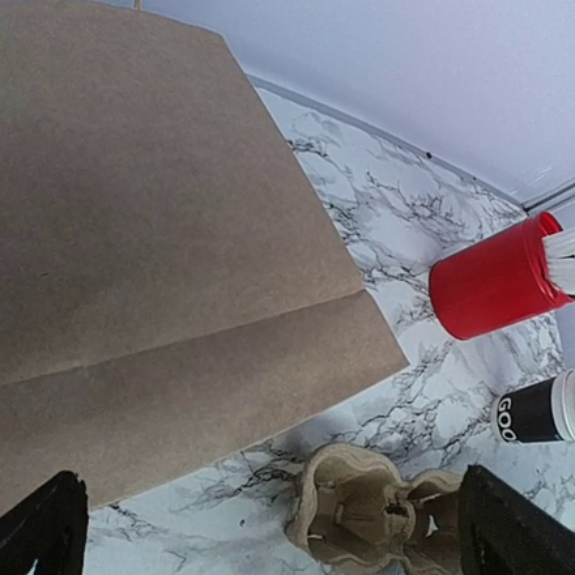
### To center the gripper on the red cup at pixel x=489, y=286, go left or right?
right

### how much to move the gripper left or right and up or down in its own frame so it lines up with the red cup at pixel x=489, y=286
right: 235 mm; down: 108 mm

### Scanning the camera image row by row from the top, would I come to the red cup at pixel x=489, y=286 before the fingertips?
yep

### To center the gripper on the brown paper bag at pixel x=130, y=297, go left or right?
left

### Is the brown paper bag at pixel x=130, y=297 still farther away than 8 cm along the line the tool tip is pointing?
yep

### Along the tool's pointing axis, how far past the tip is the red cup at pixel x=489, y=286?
321 mm

